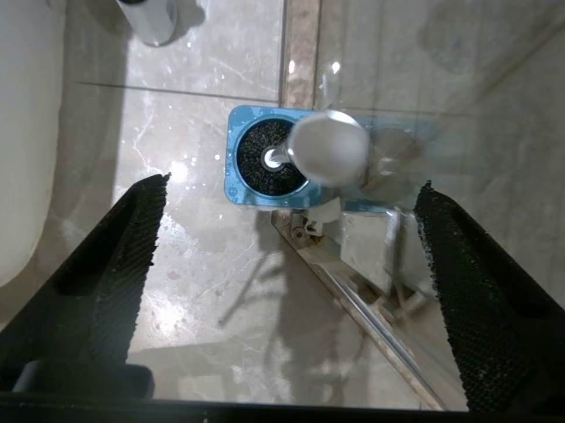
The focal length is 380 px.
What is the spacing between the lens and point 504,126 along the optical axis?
1.949ft

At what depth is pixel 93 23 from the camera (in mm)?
515

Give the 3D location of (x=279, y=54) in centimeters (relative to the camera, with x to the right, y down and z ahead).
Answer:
(-0.6, -22.7, 54.8)

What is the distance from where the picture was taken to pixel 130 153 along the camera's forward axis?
538mm

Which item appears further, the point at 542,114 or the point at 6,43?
the point at 542,114

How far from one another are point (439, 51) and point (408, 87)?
7.0cm

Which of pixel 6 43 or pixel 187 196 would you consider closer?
pixel 6 43

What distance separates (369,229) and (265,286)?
31.6 centimetres

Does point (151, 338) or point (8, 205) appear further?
point (151, 338)

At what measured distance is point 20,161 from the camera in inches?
16.84

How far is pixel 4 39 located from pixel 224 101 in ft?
0.889

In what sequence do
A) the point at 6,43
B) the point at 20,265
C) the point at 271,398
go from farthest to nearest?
the point at 271,398 > the point at 20,265 > the point at 6,43

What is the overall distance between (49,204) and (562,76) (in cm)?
79.2

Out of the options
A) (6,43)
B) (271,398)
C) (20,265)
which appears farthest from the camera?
(271,398)

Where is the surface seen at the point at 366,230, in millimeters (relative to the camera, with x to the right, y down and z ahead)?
(65, 14, 304)

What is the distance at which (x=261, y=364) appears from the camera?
588 millimetres

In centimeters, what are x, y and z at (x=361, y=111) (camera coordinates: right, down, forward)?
(11.1, -14.6, 55.8)

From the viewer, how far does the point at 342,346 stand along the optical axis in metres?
0.603

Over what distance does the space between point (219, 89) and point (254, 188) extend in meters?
0.224

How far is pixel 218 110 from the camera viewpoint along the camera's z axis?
54.7 centimetres

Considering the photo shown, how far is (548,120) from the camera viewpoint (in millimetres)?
604

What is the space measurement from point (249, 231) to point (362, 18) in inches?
13.62

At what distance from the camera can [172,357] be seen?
0.570 m
